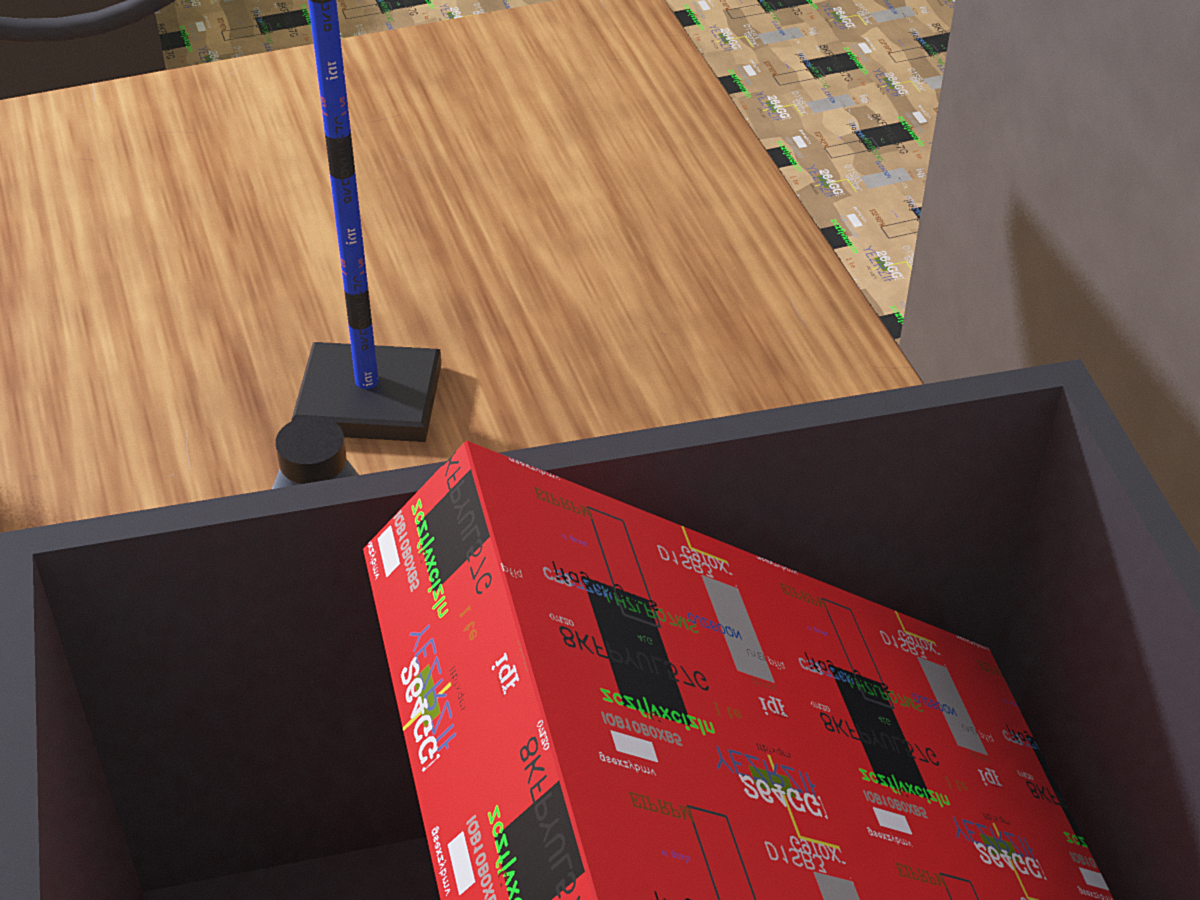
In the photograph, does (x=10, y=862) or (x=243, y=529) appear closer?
(x=10, y=862)

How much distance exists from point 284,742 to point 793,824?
25.2 centimetres

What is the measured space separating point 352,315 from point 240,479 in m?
0.104

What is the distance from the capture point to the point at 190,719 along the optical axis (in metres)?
0.707

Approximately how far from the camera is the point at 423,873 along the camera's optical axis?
0.788 metres

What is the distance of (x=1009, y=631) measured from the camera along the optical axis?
0.780 meters

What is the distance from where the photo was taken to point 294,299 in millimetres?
1054

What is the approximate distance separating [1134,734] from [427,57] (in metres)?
0.732

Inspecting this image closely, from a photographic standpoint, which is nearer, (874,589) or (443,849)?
(443,849)

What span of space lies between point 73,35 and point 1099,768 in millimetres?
547

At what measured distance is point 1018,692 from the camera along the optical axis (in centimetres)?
78.1

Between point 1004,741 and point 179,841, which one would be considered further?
point 179,841

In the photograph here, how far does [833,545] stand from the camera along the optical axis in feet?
2.370

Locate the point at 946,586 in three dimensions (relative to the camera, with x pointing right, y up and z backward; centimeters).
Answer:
(14.3, -5.6, -75.8)

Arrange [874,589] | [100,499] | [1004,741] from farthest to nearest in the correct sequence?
[100,499] → [874,589] → [1004,741]

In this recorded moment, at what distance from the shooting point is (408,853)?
0.795 meters

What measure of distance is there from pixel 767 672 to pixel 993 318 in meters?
0.918

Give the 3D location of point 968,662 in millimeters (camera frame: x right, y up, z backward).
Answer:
(145, -84, -724)

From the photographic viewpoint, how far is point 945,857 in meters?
0.607

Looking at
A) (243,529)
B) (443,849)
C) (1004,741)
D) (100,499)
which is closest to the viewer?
(443,849)

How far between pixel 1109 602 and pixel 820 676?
0.399 feet

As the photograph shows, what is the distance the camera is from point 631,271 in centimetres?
107.3

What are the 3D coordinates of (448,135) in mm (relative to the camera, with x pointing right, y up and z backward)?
(-96, 199, -1166)
